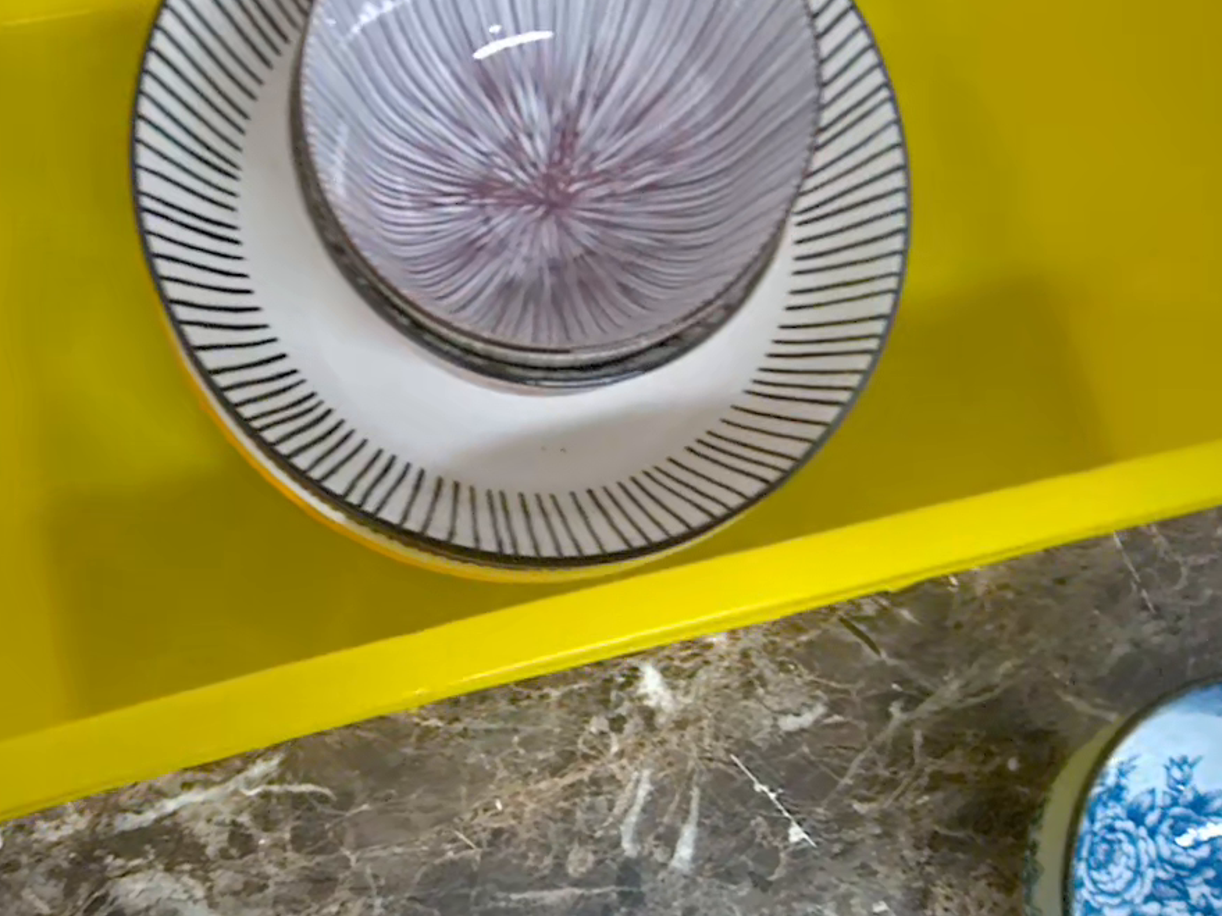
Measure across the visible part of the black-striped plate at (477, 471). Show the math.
True size ≈ 19.9 cm
Opposite edges: (167, 310), (878, 52)
Size in pixels = √((878 - 167)² + (310 - 52)²) = 756 px
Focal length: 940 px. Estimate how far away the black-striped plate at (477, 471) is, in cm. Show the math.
Distance from the camera = focal length × true size / size in pixels = 940 × 19.9 / 756 = 24.7 cm
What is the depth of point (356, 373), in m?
0.251
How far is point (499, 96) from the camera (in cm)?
24.3
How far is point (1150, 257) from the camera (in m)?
0.282
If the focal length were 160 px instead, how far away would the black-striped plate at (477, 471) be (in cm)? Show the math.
Distance from the camera = focal length × true size / size in pixels = 160 × 19.9 / 756 = 4.2 cm
